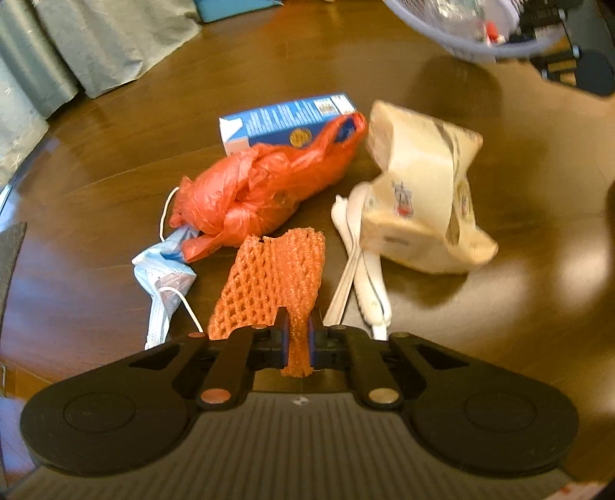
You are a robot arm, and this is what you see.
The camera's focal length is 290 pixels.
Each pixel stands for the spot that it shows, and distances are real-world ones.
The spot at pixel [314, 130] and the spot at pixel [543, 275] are 23.9 cm apart.
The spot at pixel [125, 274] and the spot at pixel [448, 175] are 29.2 cm apart.
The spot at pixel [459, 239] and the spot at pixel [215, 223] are 16.6 cm apart.
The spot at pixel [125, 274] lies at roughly 24.9 cm from the camera.
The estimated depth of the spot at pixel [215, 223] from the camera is 20.4 cm.
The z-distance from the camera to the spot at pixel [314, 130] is 23.8 cm.
